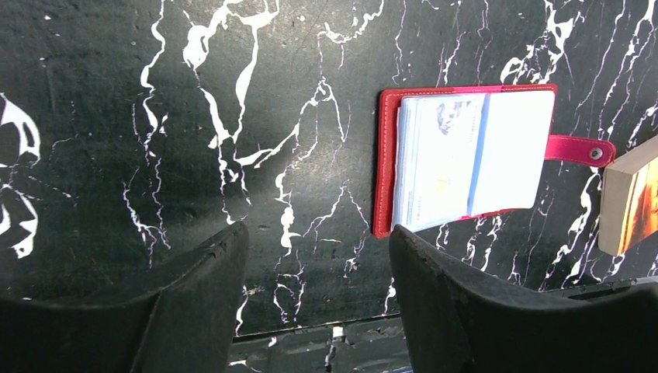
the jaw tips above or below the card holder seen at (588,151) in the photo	below
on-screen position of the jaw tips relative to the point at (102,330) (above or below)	above
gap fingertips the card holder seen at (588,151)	248 mm
